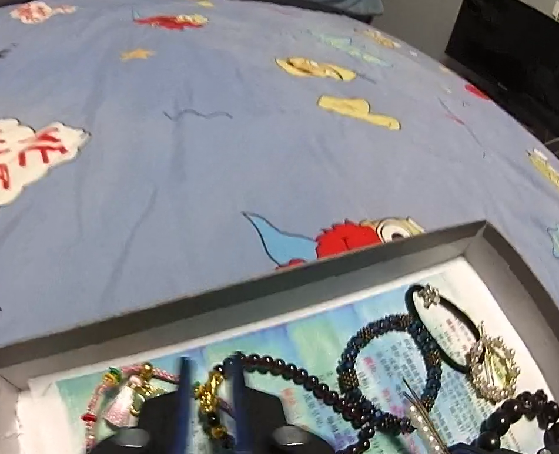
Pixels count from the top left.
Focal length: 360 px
1. What's the front-to-back distance from the spot at pixel <45, 164> to the spot at pixel <475, 211>, relative to the camera?
9.9 cm
2. i need the depth for the spot at pixel <274, 98>
35.8 cm
3. Depth reading at the spot at pixel <402, 119>?
41.7 cm
